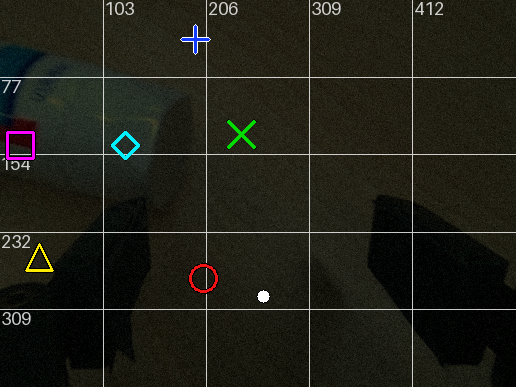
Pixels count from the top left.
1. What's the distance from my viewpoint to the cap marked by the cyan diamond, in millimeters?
Around 93 mm.
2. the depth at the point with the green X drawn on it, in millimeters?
Somewhere near 142 mm.
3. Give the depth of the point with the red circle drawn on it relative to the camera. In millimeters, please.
Looks like 115 mm.
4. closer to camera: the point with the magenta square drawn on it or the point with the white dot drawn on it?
The point with the magenta square drawn on it sits closer.
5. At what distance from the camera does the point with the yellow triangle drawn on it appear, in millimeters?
Estimated at 109 mm.
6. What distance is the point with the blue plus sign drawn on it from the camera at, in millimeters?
Estimated at 160 mm.
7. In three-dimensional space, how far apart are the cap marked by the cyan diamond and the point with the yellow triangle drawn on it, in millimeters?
They're about 51 mm apart.
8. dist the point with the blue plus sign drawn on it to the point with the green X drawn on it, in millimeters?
I'd say 56 mm.
